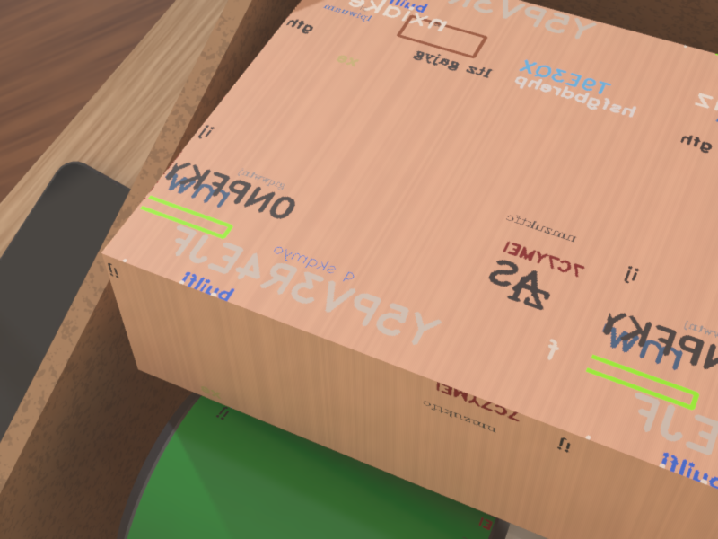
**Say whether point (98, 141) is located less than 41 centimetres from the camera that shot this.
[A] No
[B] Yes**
A

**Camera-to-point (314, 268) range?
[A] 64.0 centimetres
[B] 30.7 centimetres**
B

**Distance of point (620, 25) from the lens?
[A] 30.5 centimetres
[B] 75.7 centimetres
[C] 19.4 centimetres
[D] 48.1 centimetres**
D

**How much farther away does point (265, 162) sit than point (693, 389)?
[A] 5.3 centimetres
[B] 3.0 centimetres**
A

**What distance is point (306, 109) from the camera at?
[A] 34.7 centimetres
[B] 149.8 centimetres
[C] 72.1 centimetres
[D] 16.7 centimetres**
A

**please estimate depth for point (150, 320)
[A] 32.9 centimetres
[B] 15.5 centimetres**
A

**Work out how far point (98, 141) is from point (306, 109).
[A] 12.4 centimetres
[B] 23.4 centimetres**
B

